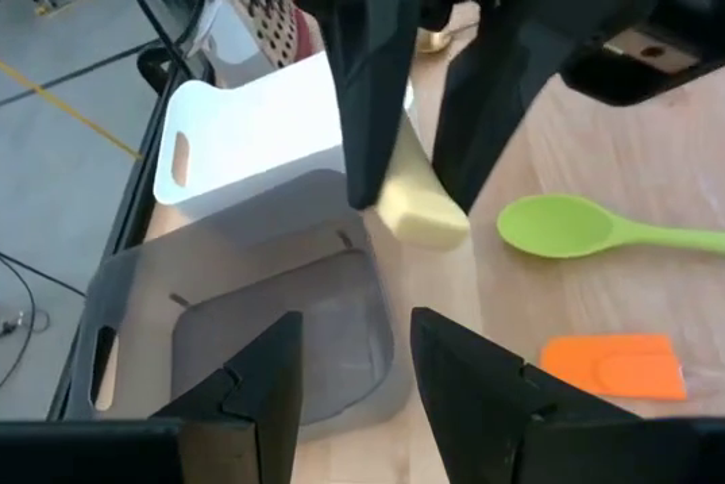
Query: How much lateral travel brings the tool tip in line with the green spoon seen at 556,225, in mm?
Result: Something like 137 mm to the right.
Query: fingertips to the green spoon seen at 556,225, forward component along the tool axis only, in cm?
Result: Approximately 15.6 cm.
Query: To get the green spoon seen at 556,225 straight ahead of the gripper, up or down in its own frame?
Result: The gripper should go down.
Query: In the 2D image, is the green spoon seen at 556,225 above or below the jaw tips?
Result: In the 2D image, the green spoon seen at 556,225 is above the jaw tips.
